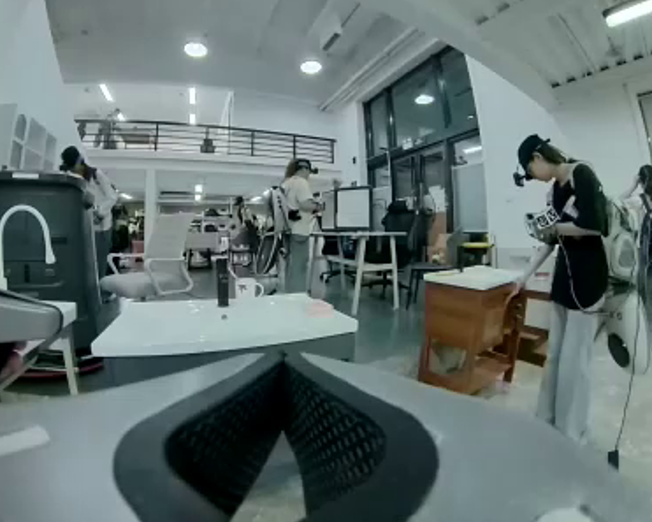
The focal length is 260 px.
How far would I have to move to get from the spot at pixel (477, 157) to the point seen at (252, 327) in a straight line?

5.11 m

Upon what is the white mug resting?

The white mug is resting on the white-topped table near the centre of the scene.

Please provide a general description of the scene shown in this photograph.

The photograph shows a bright, spacious indoor workspace with white walls, tall dark-framed windows and a railed upper level. Several people wearing head-mounted gear stand among tables, chairs and other furniture. Part of a grey and black device fills the foreground.

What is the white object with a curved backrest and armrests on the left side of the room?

An office chair

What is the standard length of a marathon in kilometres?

The standard length of a marathon is 42.195 kilometres.

